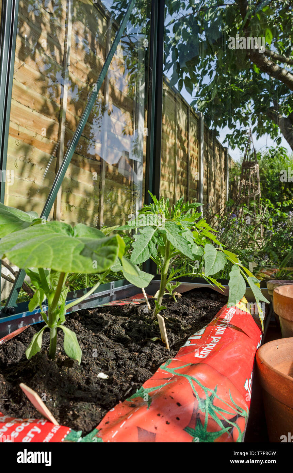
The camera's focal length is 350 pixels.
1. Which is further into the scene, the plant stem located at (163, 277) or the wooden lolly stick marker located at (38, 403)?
plant stem
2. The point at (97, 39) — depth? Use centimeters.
102.3
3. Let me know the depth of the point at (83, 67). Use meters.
0.954
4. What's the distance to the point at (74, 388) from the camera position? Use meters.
0.473
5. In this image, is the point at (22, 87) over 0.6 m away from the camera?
yes
